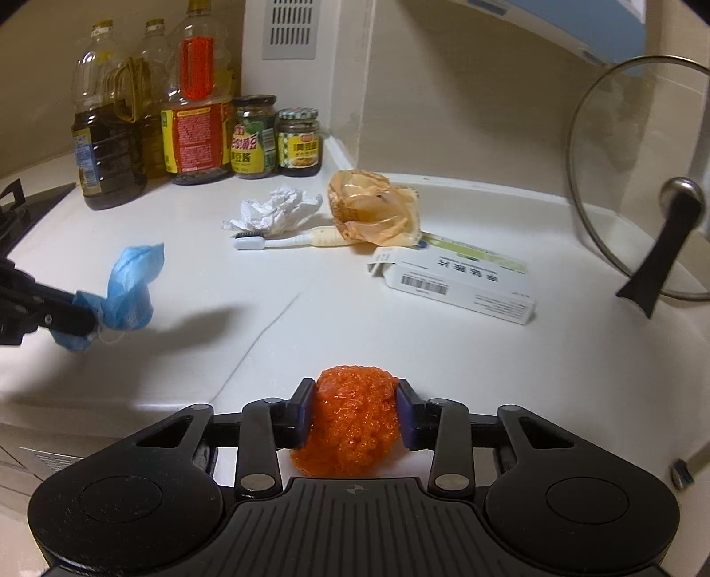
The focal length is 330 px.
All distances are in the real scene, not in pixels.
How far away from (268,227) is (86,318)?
0.188 metres

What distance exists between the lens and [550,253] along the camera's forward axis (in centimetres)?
36.7

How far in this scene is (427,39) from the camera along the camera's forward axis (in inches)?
9.36

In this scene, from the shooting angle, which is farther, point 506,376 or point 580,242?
point 580,242

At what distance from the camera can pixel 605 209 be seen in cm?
41.1

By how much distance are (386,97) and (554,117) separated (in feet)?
0.719

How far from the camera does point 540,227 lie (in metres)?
0.395

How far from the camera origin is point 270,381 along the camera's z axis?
19.3 cm

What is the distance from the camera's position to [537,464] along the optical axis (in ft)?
0.191

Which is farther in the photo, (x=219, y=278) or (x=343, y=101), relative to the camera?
(x=343, y=101)

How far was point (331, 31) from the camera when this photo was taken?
1.239 ft

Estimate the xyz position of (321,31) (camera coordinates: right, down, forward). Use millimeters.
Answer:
(-48, -422, 376)

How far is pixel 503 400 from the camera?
0.640 feet

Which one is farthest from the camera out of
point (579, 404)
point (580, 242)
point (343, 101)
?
point (580, 242)

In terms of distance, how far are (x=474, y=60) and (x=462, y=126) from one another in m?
0.079

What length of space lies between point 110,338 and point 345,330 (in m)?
0.179

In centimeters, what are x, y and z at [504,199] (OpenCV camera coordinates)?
(18.5, -13.2, 36.0)
